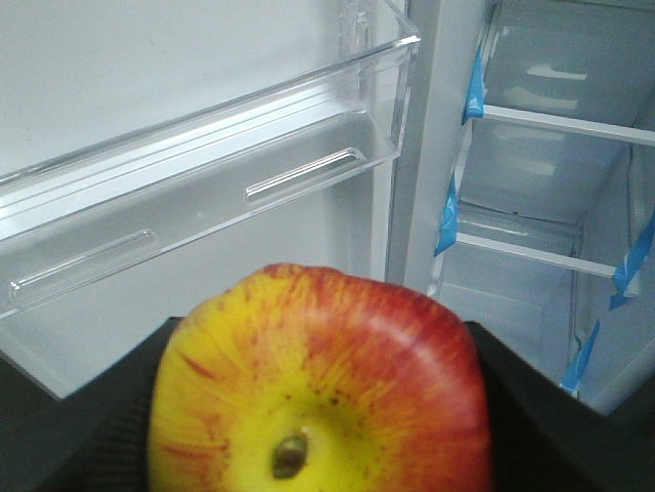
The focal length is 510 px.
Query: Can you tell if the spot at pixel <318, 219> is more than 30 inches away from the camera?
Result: No.
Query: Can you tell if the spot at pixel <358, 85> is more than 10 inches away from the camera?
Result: Yes.
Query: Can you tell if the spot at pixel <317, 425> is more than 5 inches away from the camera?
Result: No.
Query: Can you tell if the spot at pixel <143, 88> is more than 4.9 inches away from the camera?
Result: Yes.
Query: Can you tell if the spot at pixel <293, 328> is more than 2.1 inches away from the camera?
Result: Yes.
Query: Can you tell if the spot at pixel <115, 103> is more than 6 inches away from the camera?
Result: Yes.
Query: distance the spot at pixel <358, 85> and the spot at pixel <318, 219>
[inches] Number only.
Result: 6.7
